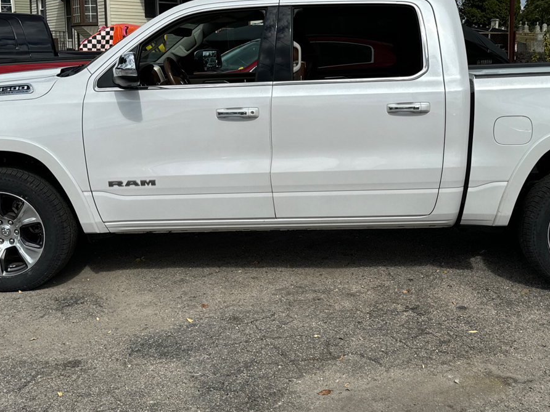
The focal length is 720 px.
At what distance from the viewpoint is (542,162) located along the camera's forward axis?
15.6 feet

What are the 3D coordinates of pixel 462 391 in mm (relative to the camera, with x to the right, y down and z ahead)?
(912, 905, 3495)

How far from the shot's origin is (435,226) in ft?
15.5

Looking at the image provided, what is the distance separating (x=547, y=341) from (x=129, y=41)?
3.16 m

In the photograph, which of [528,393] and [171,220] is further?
[171,220]

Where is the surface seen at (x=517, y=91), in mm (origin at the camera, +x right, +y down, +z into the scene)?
(1501, -709, 4347)

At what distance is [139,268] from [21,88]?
1529mm

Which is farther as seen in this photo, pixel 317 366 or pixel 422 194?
pixel 422 194

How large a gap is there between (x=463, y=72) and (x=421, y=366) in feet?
6.09

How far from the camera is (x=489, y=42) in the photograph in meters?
11.8

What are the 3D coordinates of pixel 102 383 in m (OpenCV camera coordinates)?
(-0.86, 0.89, 3.72)

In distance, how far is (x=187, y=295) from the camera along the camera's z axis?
487cm

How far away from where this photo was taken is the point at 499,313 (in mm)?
4410

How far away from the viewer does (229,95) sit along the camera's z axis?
4.58 m

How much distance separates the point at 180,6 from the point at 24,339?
2307 millimetres

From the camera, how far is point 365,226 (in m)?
4.73

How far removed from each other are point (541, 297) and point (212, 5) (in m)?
2.87

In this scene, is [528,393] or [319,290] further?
[319,290]

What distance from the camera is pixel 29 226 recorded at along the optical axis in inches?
194

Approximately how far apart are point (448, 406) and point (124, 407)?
1516 millimetres

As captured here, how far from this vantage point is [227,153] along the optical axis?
4.62 metres
